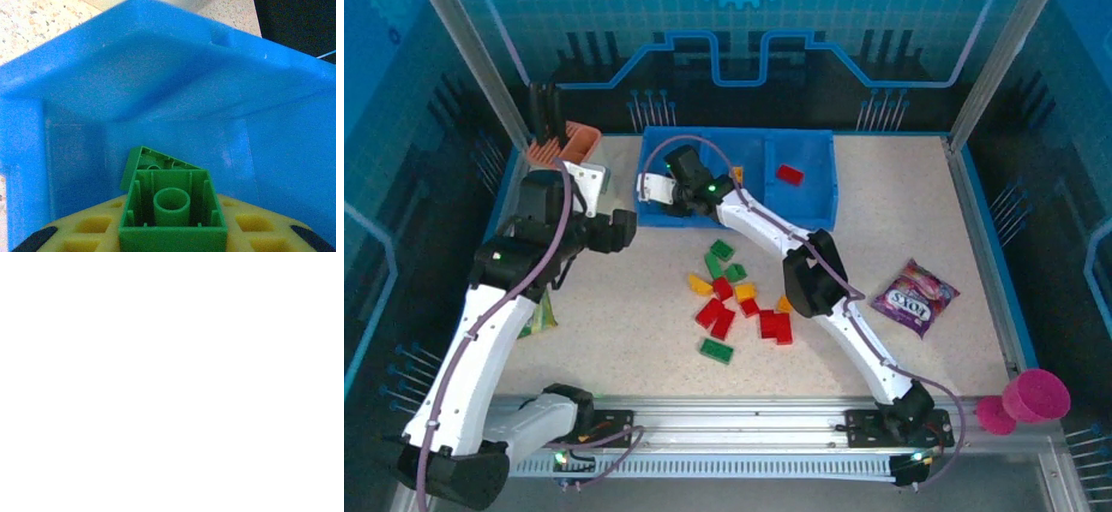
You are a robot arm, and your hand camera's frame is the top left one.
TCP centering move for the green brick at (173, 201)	Right by 0 millimetres, up by 5 millimetres
